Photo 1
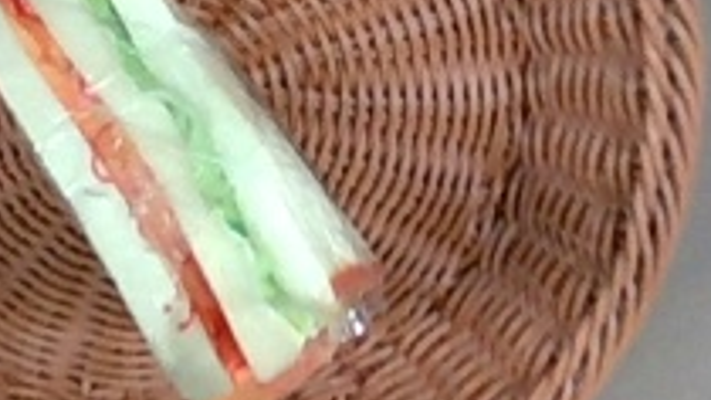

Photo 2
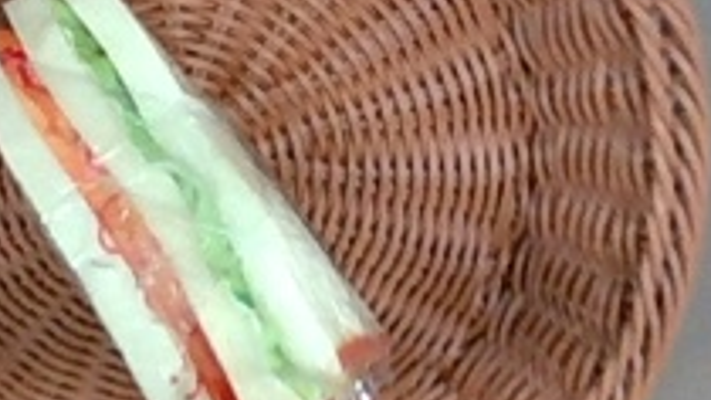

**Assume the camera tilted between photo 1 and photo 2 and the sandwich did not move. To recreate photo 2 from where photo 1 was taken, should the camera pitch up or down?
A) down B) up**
B)

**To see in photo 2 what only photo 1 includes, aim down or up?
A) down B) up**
A)

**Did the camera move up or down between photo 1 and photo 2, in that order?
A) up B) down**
A)

